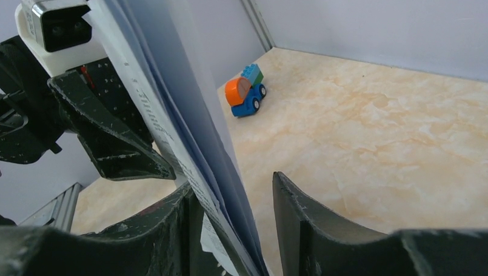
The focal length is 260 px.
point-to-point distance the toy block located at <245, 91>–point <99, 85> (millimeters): 345
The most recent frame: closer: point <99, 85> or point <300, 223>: point <300, 223>
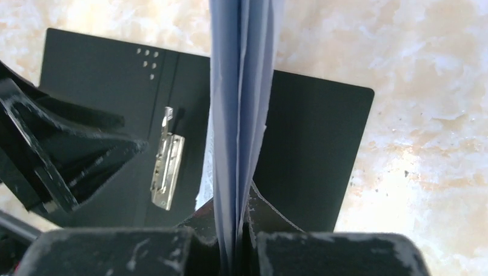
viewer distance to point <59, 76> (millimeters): 412
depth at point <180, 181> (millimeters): 340
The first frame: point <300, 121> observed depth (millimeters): 469
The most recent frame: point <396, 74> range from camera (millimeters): 254
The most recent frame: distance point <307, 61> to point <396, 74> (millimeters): 88
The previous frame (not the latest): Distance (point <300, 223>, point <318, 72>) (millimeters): 532
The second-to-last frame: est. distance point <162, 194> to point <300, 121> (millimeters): 302
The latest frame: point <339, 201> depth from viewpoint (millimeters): 274
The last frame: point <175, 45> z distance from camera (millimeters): 338
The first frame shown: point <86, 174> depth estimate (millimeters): 790
